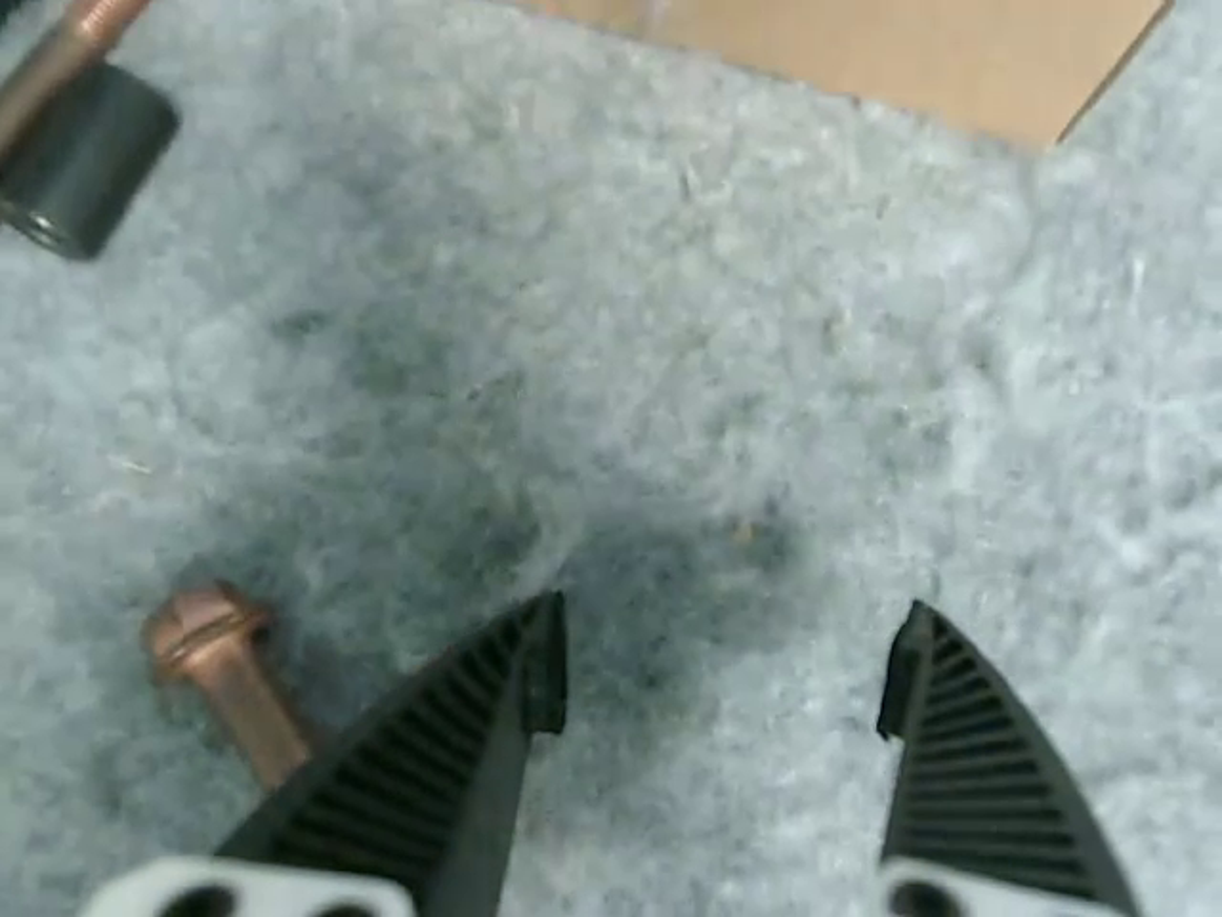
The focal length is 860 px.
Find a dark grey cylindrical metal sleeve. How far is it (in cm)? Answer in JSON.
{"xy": [73, 172], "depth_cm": 15.6}
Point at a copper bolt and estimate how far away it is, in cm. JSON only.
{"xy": [197, 639], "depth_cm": 13.3}
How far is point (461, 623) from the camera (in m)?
0.149
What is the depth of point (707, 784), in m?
0.143
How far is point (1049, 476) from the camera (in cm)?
16.2
